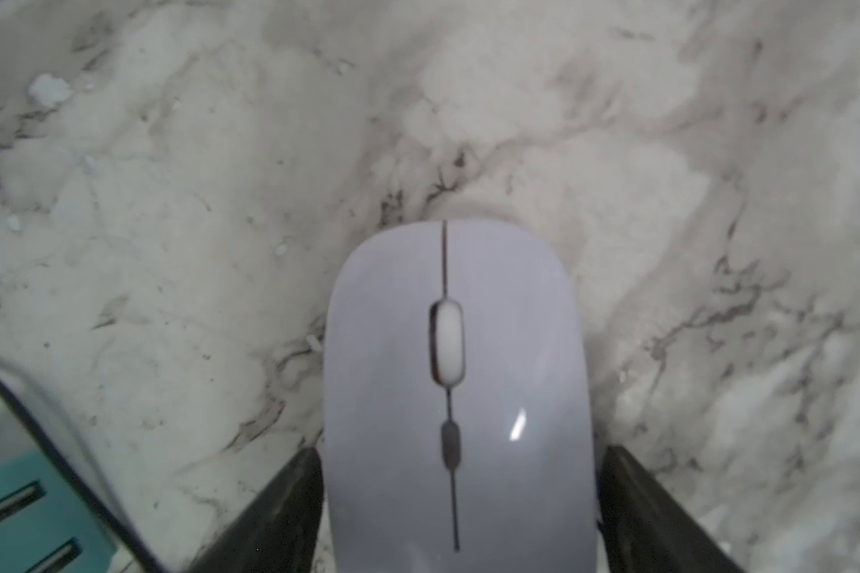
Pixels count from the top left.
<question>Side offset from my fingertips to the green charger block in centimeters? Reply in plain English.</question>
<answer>Around 11.0 cm left.</answer>
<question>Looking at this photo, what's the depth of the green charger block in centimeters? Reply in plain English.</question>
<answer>It's about 9.5 cm away.</answer>
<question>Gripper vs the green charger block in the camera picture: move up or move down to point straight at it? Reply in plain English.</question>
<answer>Down from the camera's view.</answer>
